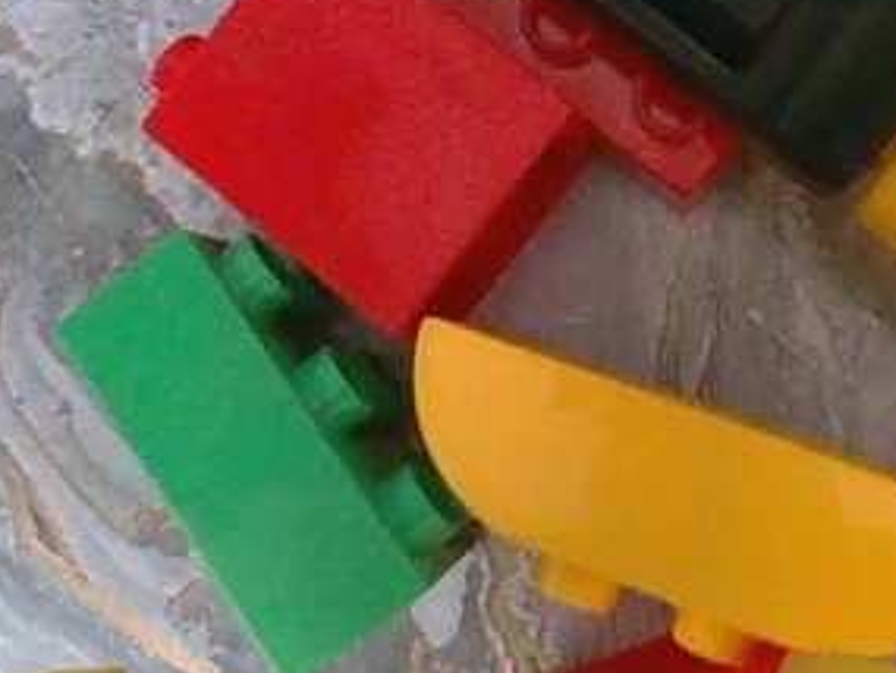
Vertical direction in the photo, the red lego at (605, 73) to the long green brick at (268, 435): down.
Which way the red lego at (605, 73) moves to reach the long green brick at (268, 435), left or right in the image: left.
